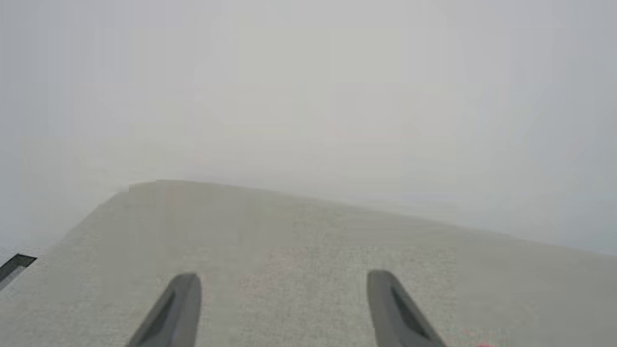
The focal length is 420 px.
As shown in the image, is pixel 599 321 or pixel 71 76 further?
pixel 71 76

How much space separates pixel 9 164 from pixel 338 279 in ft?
2.251

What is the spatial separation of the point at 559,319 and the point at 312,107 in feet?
1.371

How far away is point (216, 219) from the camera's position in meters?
0.448

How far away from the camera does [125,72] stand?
64.7 cm

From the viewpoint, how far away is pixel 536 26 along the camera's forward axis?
56.7 cm

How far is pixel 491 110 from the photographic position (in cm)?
62.0

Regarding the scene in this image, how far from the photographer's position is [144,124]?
2.226 ft

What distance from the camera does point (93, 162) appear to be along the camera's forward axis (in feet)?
2.353

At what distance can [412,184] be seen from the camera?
677 mm

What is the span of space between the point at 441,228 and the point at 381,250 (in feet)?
0.319

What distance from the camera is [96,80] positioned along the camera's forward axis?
657 mm

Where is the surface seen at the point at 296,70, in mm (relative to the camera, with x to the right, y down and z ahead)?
(-19, -148, 620)

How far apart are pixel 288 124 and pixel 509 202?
37.1cm

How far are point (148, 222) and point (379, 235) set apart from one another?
246 mm

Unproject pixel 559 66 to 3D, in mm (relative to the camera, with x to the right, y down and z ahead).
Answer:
(338, -144, 589)

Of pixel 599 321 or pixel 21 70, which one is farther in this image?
pixel 21 70

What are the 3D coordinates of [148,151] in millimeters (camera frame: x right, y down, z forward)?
(-268, -37, 697)

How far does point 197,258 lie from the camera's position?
380mm

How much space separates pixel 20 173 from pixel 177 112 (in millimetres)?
346

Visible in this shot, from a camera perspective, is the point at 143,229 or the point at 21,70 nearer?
the point at 143,229
